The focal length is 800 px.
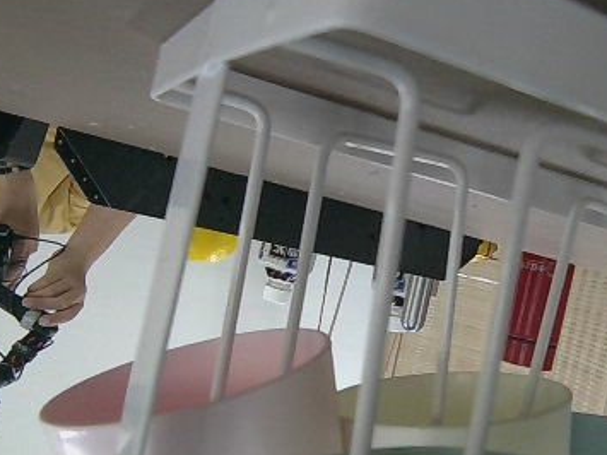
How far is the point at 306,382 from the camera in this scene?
0.192 metres

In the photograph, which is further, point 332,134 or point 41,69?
point 41,69

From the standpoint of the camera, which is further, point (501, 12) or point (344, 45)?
point (344, 45)

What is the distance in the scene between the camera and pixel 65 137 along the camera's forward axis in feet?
1.874

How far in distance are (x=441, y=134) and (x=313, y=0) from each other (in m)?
0.145

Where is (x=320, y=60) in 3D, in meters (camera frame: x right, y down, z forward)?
(0.004, -0.040, 0.192)

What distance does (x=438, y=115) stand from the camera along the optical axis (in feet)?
0.728

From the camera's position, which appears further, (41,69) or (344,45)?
(41,69)

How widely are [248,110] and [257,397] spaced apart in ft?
0.233

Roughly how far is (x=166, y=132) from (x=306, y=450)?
27.2 cm

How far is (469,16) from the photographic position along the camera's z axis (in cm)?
10.4

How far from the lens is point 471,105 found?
0.655 ft

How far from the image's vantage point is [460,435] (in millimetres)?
204

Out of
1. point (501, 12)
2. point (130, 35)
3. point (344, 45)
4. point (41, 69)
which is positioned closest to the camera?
point (501, 12)

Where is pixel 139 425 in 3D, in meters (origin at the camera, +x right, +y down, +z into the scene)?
(-0.030, 0.037, 0.151)

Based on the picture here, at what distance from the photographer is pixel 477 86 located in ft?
0.585

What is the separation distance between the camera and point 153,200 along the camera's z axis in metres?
0.597

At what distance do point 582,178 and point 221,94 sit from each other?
0.162m

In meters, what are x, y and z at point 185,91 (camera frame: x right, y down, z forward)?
(-0.028, -0.033, 0.199)

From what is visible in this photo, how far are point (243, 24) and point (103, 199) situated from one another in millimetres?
466

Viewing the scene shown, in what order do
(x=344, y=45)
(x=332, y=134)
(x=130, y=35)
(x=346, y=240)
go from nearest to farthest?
(x=344, y=45), (x=130, y=35), (x=332, y=134), (x=346, y=240)

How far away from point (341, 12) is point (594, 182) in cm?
19.7

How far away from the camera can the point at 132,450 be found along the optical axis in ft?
0.492
